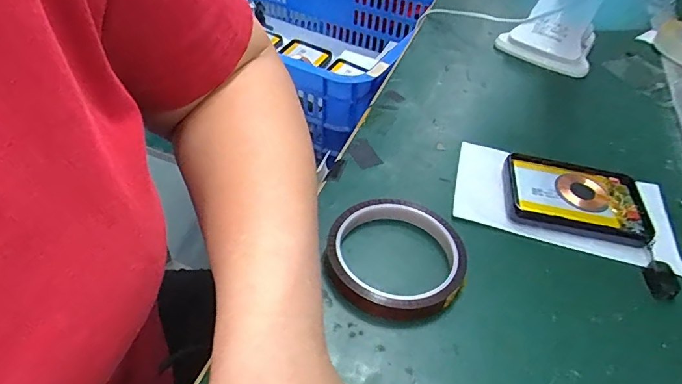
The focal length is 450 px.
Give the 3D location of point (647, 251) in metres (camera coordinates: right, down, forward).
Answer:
(0.228, 0.044, 0.335)

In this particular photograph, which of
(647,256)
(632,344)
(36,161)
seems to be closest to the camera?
(36,161)

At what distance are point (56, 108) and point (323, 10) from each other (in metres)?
0.898

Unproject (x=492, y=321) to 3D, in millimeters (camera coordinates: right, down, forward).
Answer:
(97, 83, 290)

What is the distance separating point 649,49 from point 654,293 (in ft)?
1.420

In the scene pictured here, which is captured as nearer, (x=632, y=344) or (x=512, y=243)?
(x=632, y=344)

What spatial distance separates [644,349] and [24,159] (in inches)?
13.46

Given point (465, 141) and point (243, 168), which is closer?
point (243, 168)

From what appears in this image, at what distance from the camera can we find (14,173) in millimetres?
152

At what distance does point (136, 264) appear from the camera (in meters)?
0.206

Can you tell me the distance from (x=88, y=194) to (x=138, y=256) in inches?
1.54

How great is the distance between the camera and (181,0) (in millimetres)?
232

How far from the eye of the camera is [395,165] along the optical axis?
386mm

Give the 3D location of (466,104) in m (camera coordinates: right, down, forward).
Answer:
(0.130, -0.091, 0.470)

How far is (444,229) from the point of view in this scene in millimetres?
323

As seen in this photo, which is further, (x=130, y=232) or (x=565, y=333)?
(x=565, y=333)

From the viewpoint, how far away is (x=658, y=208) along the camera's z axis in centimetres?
38.8

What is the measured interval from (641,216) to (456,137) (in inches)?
6.47

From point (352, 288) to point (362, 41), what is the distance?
77.2 cm

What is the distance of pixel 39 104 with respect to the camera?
6.27 inches

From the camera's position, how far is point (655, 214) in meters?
0.386

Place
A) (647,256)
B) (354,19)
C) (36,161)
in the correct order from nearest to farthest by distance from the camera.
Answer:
(36,161), (647,256), (354,19)

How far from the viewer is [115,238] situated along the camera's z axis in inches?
7.58
